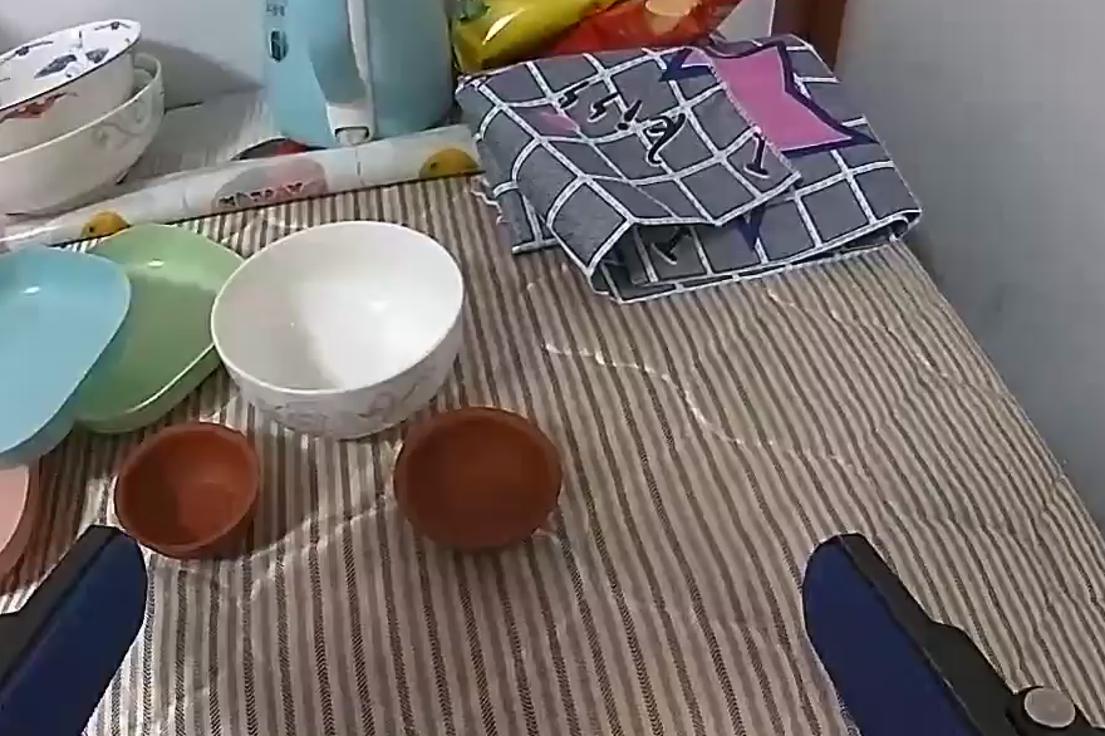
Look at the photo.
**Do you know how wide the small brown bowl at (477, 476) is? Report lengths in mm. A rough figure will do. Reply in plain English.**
About 71 mm, judging by the image.

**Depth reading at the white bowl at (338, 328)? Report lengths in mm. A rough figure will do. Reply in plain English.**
About 409 mm.

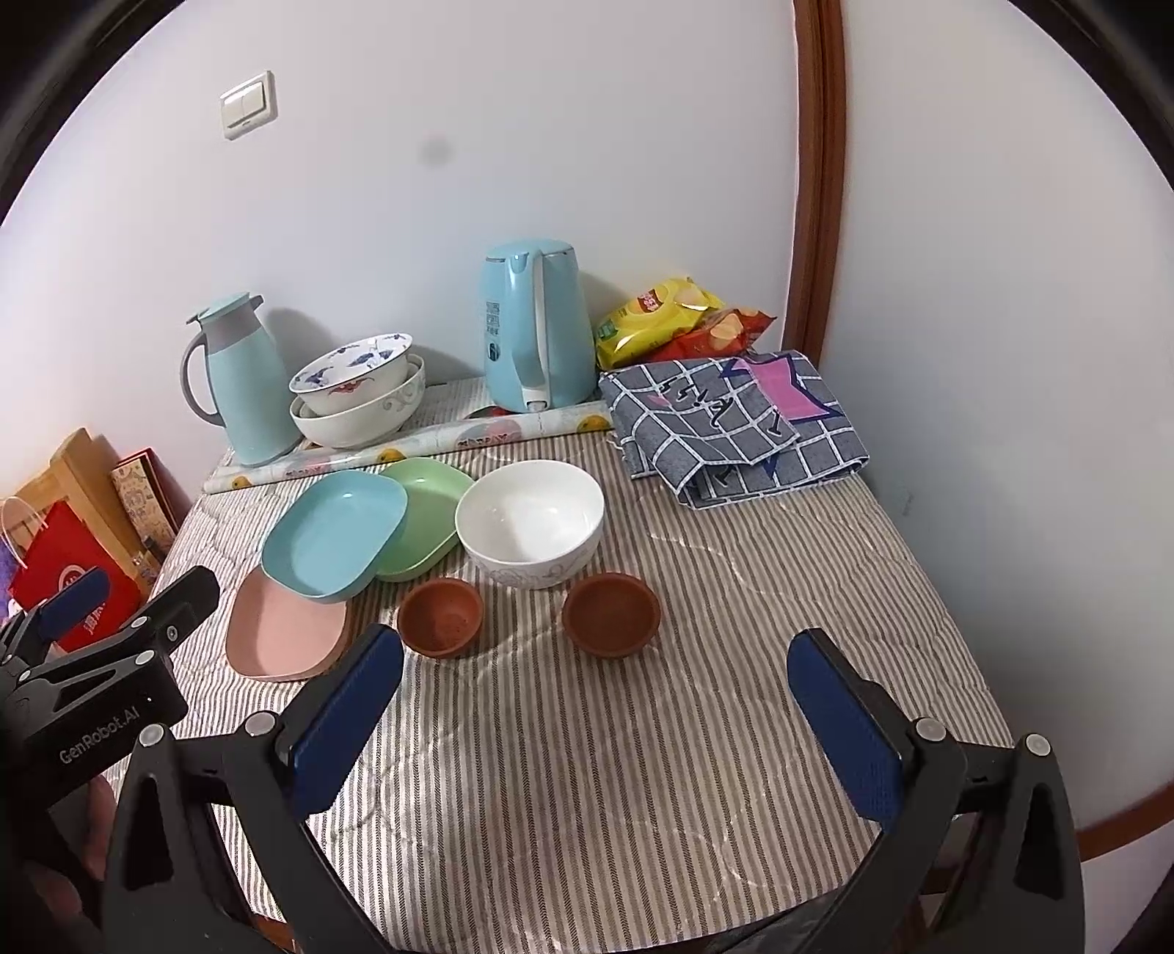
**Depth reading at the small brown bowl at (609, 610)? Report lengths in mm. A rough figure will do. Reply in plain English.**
About 338 mm.

